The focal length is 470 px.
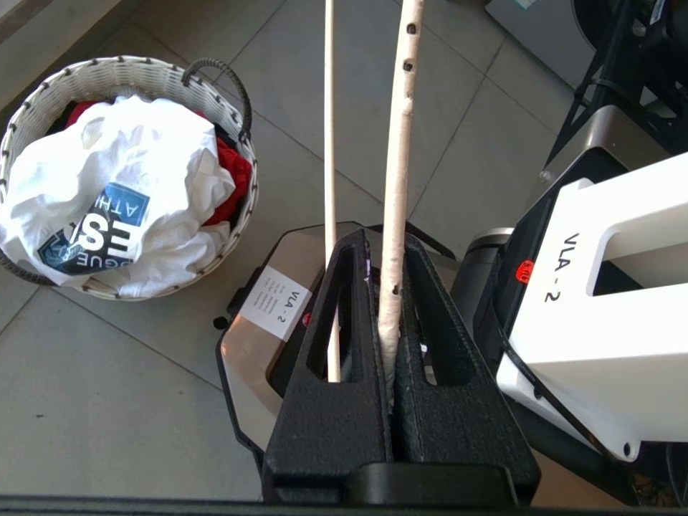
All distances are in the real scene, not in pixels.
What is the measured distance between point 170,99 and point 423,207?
0.726 m

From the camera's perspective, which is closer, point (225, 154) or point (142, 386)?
point (225, 154)

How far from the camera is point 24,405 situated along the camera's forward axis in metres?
0.843

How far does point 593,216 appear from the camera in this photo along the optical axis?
1.207 feet

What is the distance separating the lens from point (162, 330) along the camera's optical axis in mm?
964

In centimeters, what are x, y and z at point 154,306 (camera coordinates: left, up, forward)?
(39.9, -10.2, 96.6)

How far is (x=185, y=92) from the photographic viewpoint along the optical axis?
0.768 metres

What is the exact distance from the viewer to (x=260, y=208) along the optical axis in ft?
3.627

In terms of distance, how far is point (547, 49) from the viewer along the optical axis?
1.498 m

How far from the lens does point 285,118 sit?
118.7cm

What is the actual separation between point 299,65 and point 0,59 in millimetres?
678

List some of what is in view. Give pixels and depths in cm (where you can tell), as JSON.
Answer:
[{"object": "hanger", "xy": [393, 178]}, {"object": "garment", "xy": [113, 194], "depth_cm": 59.2}, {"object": "laundry basket", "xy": [91, 71], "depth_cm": 70.5}]

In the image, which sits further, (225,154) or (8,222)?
(225,154)

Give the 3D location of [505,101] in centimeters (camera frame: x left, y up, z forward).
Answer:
(-51.2, 49.7, 148.9)

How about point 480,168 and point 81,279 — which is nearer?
point 81,279

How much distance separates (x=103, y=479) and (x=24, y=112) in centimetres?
66.8

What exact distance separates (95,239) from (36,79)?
542mm

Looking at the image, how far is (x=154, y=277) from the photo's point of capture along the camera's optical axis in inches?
25.84
